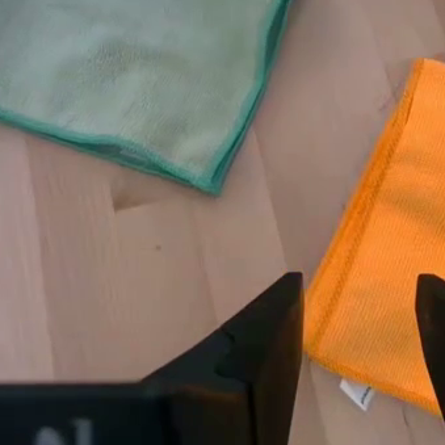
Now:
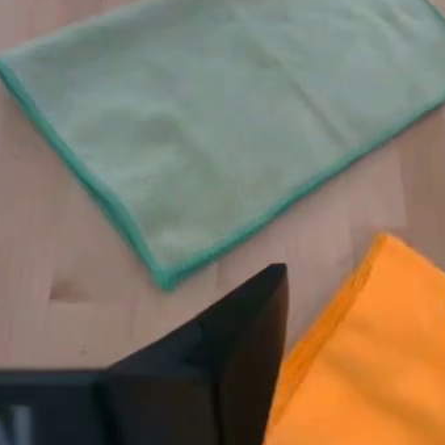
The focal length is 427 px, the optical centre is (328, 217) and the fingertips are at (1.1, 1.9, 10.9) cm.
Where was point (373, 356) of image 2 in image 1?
[434, 185]
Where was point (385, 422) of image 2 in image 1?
out of view
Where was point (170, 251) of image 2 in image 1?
[198, 157]
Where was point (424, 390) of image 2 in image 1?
out of view
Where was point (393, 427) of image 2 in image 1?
out of view
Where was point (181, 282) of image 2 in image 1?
[223, 175]
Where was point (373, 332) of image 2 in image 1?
[429, 162]
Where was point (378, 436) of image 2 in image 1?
out of view
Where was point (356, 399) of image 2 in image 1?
[426, 232]
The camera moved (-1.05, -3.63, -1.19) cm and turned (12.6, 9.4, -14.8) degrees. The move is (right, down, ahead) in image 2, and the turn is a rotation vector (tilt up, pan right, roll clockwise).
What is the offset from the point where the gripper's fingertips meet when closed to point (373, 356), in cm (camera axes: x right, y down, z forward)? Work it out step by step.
Same point in image 1: (434, 185)
Lens distortion: small
With the camera's turn undone = (434, 185) rotated by (-12.6, -9.4, 14.8) degrees = (356, 297)
Parallax in y = 297 − 356 = -59 px
Pixels from centre = 297 − 217 = 80 px
Depth = (focal length × move down − pixels from centre × move ahead) / parallax = (427 × (-3.63) − 80 × (-1.19)) / (-59) = (-1550.01 − (-95.2)) / (-59) = -1454.81 / (-59) = 24.7 cm
Right of the camera = (x − centre x) × depth / focal length = (373 − 328) × 24.7 / 427 = 2.6 cm
Down from the camera = (y − centre y) × depth / focal length = (356 − 217) × 24.7 / 427 = 8.0 cm
Offset = (right, down, depth) − fingertips = (2.6, 8.0, 24.7) − (1.1, 1.9, 10.9) = (1.5, 6.1, 13.8) cm
Is that point where the fingertips would close? no
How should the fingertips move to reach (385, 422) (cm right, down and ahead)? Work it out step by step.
Same point in image 1: out of view, so can't triangulate
Estimated depth ≈ 23.9 cm
Right of the camera = (x − centre x) × depth / focal length = (385 − 328) × 23.9 / 427 = 3.2 cm
Down from the camera = (y − centre y) × depth / focal length = (422 − 217) × 23.9 / 427 = 11.5 cm
Offset = (right, down, depth) − fingertips = (3.2, 11.5, 23.9) − (1.1, 1.9, 10.9) = (2.1, 9.6, 13.0) cm
Is that point where the fingertips would close? no
